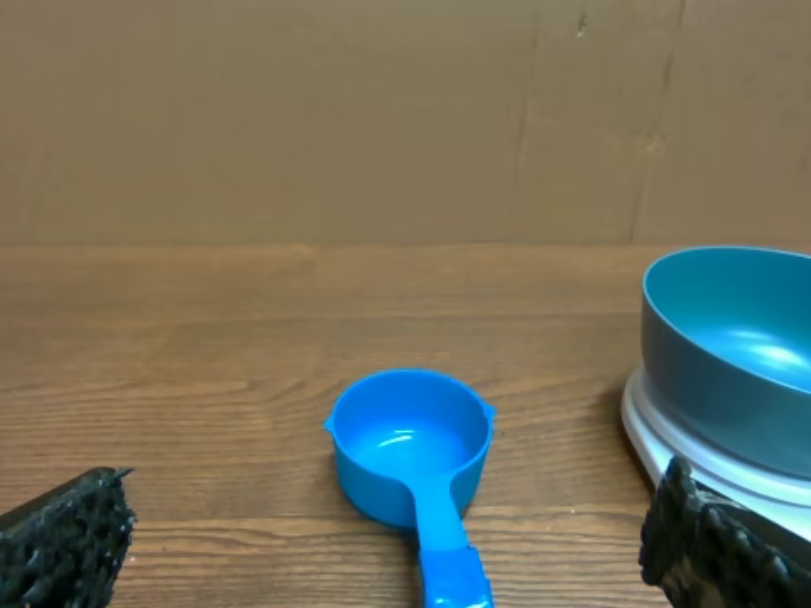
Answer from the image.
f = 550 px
Prompt: If we only count the gripper's forward direction, how far is the bright blue scoop at x=408, y=424 from the fingertips? No need to be exact.
Response: ~20 centimeters

Prompt: If we only count the gripper's forward direction, how far is the teal-blue bowl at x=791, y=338 from the fingertips? No need to be exact.
Response: ~24 centimeters

Prompt: From the wrist camera view, is the teal-blue bowl on the gripper's left side?
Response: no

